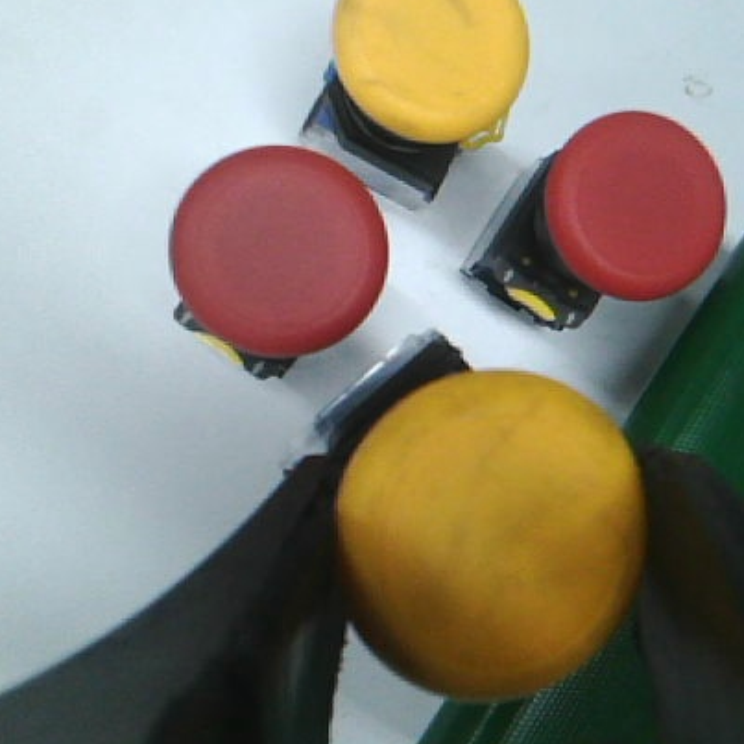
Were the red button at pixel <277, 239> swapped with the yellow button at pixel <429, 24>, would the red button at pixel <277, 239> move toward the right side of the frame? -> yes
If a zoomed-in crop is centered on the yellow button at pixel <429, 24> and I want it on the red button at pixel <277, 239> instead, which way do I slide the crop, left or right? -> left
